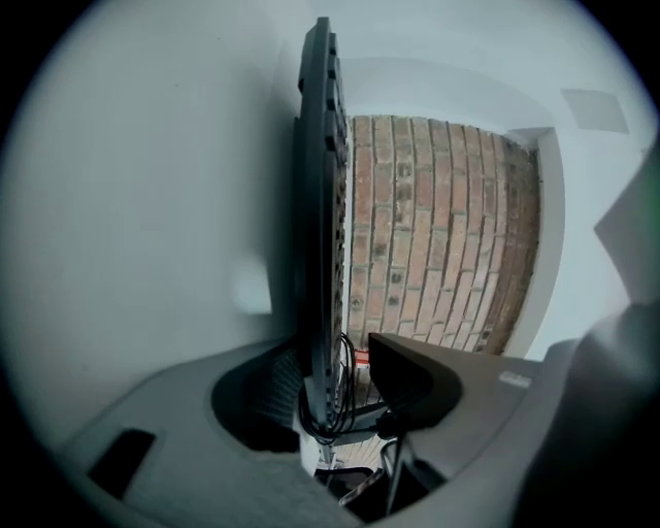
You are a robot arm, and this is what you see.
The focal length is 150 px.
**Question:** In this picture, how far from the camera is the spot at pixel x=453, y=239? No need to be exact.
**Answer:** 41 centimeters

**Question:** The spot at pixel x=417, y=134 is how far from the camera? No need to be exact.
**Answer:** 36 centimeters

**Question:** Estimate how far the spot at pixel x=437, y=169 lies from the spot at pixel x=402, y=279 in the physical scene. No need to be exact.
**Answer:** 36 centimeters

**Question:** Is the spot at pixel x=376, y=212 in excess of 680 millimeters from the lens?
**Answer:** no

